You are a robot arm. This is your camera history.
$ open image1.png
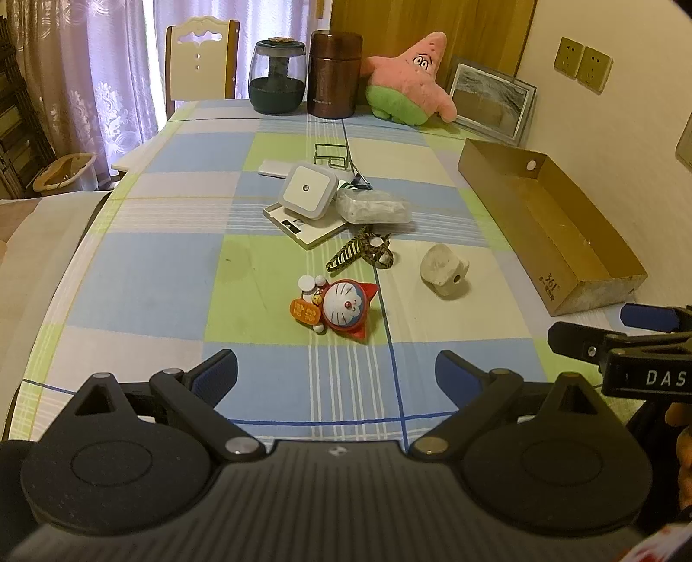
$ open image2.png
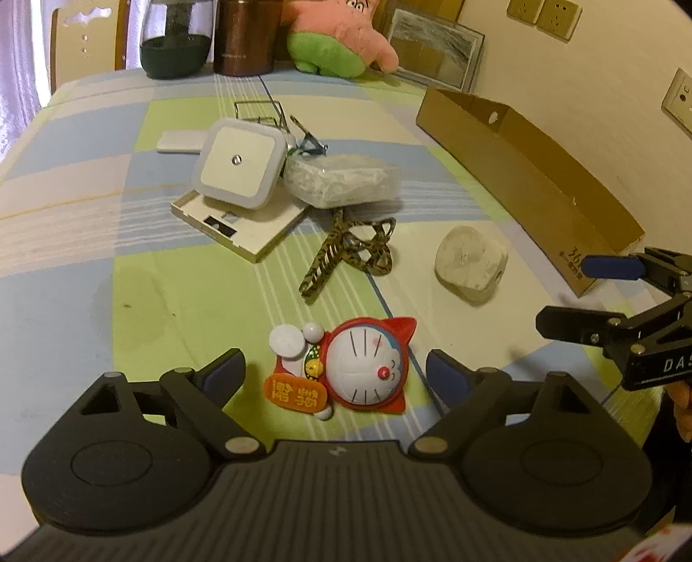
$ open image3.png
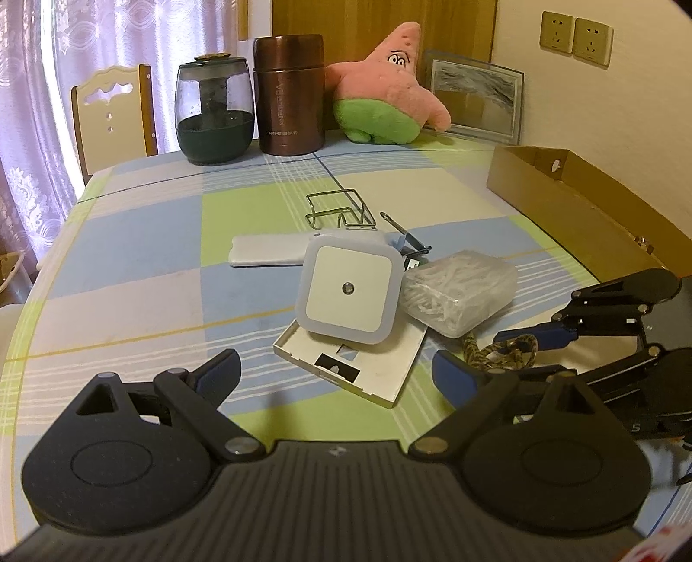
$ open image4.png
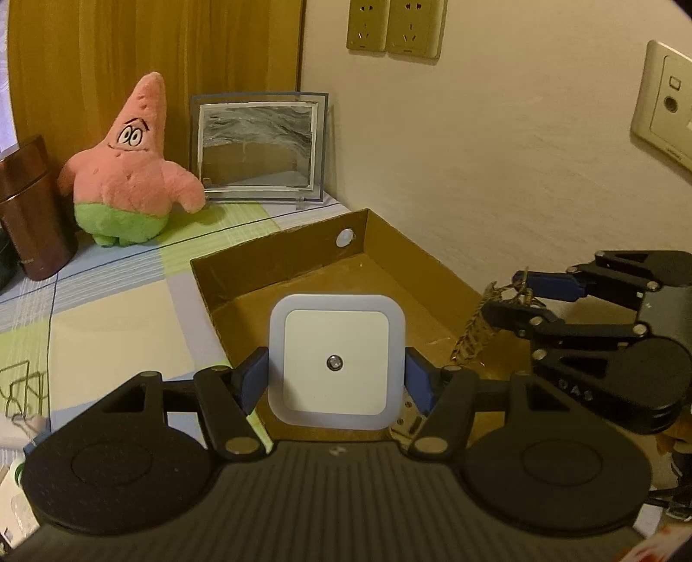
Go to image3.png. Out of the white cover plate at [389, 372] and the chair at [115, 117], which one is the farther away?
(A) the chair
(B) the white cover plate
(A) the chair
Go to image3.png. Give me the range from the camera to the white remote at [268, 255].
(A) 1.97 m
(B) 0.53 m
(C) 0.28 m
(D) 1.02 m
(C) 0.28 m
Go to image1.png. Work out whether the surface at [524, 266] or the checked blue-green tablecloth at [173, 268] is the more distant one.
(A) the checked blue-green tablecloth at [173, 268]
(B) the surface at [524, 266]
(B) the surface at [524, 266]
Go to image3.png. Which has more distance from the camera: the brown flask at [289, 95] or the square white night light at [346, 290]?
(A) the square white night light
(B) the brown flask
(B) the brown flask
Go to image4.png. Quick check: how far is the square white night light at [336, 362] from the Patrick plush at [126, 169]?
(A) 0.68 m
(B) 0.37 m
(B) 0.37 m
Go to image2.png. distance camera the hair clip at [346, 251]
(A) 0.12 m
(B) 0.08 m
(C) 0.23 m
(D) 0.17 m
(C) 0.23 m
